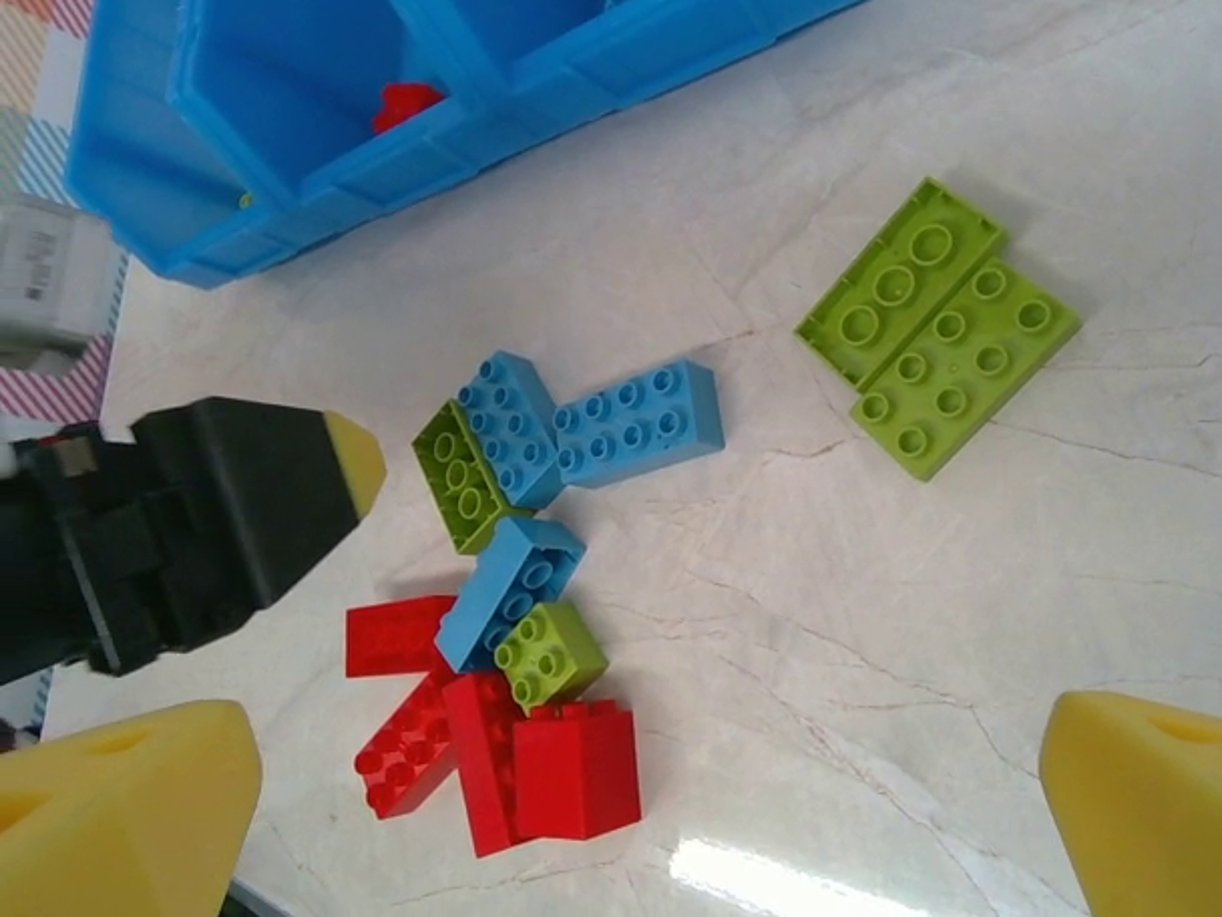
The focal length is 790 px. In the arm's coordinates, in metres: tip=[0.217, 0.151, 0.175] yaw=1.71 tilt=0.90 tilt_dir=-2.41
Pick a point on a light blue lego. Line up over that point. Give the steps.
Light blue lego: pixel (525, 568)
Where the gripper would land: (984, 678)
Offset right in the image ≈ -0.158 m
Offset up in the image ≈ 0.038 m
Image right, in the arm's axes = (cos(yaw), sin(yaw)) = (cos(1.71), sin(1.71)) = (-0.139, 0.990)
Image up, in the arm's axes = (-sin(yaw), cos(yaw)) = (-0.990, -0.139)
Move = offset right * image right + offset up * image up = -0.158 * (-0.139, 0.990) + 0.038 * (-0.990, -0.139) = (-0.016, -0.162) m
Goal = tip + move = (0.217, 0.151) + (-0.016, -0.162) = (0.201, -0.011) m
Distance to move = sqrt((-0.016)^2 + (-0.162)^2) = 0.163 m
Lined up already (within 0.02 m)? 0.163 >= 0.02, so no
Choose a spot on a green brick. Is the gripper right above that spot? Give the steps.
Green brick: pixel (993, 334)
Where the gripper would land: (984, 678)
Offset right in the image ≈ 0.015 m
Offset up in the image ≈ 0.096 m
Image right, in the arm's axes = (cos(yaw), sin(yaw)) = (cos(1.71), sin(1.71)) = (-0.139, 0.990)
Image up, in the arm's axes = (-sin(yaw), cos(yaw)) = (-0.990, -0.139)
Move = offset right * image right + offset up * image up = 0.015 * (-0.139, 0.990) + 0.096 * (-0.990, -0.139) = (-0.097, 0.002) m
Goal = tip + move = (0.217, 0.151) + (-0.097, 0.002) = (0.120, 0.153) m
Distance to move = sqrt((-0.097)^2 + 0.002^2) = 0.097 m
Lined up (within 0.02 m)? 0.097 >= 0.02, so no
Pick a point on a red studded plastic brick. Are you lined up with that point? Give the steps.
Red studded plastic brick: pixel (573, 749)
Where the gripper would land: (984, 678)
Offset right in the image ≈ -0.129 m
Offset up in the image ≈ -0.024 m
Image right, in the arm's axes = (cos(yaw), sin(yaw)) = (cos(1.71), sin(1.71)) = (-0.139, 0.990)
Image up, in the arm's axes = (-sin(yaw), cos(yaw)) = (-0.990, -0.139)
Move = offset right * image right + offset up * image up = -0.129 * (-0.139, 0.990) + (-0.024) * (-0.990, -0.139) = (0.042, -0.124) m
Goal = tip + move = (0.217, 0.151) + (0.042, -0.124) = (0.259, 0.027) m
Distance to move = sqrt(0.042^2 + (-0.124)^2) = 0.131 m
Lined up (within 0.02 m)? 0.131 >= 0.02, so no
